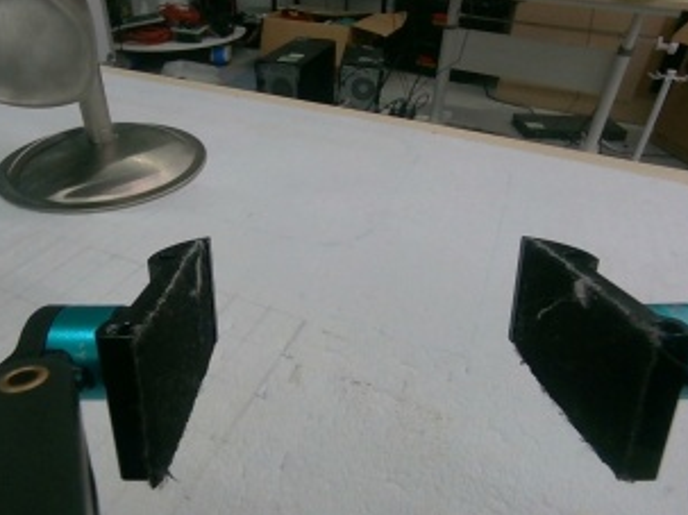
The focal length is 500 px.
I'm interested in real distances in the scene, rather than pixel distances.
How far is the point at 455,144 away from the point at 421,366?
252 millimetres

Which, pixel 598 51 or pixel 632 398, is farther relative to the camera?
pixel 598 51

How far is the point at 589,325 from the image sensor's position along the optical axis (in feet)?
0.269

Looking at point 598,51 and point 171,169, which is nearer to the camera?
point 171,169

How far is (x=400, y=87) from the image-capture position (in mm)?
2488

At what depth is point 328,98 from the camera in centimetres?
190.5

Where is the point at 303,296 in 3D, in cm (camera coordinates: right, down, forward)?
(-2.1, 1.9, 24.8)

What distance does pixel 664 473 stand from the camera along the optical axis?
0.183 m

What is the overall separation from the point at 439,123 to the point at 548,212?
1791 mm

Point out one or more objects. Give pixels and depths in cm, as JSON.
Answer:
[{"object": "shiny blade", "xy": [26, 51], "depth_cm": 26.5}]

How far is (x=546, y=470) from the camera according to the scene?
18.0 centimetres

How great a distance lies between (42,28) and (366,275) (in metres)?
0.230

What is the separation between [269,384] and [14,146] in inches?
12.50

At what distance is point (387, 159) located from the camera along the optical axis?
15.01 inches

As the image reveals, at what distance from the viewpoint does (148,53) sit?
259.4 centimetres

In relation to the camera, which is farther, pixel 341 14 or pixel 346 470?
pixel 341 14

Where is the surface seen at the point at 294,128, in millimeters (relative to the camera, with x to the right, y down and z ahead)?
(-44, -112, 426)

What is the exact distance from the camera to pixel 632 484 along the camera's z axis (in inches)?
7.02
